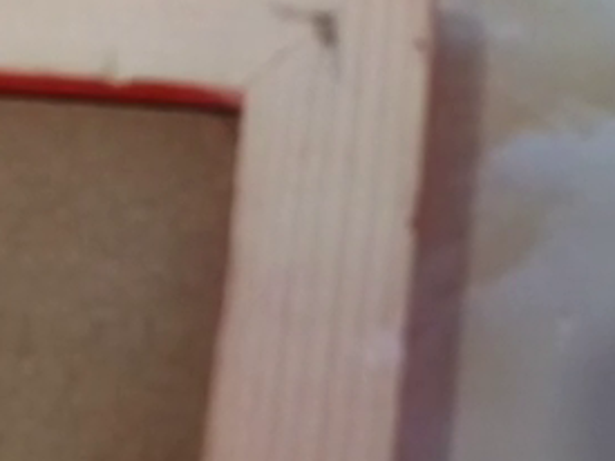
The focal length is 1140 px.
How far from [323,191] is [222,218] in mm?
12

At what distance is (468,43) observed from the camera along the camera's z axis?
11.8 cm

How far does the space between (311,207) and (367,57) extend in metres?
0.014

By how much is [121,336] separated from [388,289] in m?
0.027

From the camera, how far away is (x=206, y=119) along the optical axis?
109mm

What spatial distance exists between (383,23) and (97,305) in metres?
0.038

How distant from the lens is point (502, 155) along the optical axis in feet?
0.382

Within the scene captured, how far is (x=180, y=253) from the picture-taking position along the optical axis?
10.8 centimetres

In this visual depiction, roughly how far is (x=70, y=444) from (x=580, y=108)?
0.200 feet

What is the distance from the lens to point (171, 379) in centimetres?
10.7

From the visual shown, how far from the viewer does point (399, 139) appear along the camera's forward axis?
100mm

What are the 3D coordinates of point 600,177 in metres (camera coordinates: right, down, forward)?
(0.030, -0.005, 0.115)

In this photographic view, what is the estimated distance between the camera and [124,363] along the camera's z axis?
4.22 inches

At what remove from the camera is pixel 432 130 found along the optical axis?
117 millimetres

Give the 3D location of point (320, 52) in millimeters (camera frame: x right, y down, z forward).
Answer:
(1, -16, 103)

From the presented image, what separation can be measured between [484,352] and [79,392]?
0.132ft

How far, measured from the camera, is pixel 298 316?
0.324ft

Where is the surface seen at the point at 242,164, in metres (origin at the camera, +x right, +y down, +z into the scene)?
(-0.006, -0.006, 0.103)
